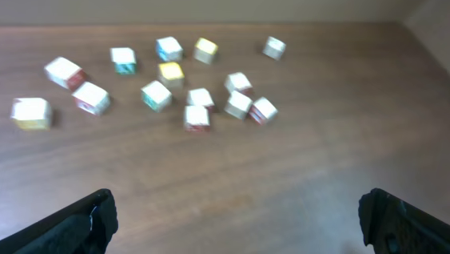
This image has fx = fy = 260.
> Swinging the camera right or left: which one points it more at the plain-faced cube at (90,94)?
left
> If the wrist camera rolled 180 degrees about its lens axis, on which side of the pale wooden cube at (237,106) would the plain-faced cube at (90,94) appear, right or left?
right
